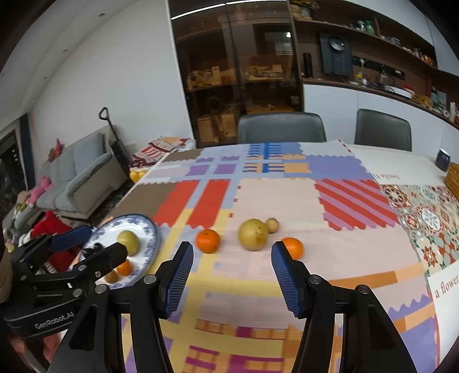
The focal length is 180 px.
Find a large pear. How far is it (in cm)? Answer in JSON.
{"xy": [254, 234], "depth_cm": 25.6}
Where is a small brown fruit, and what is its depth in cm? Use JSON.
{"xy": [272, 225], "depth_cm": 29.2}
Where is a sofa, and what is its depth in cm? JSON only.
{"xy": [83, 178], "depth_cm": 131.1}
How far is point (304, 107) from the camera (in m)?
0.957
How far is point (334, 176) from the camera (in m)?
0.416
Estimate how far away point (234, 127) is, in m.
1.329
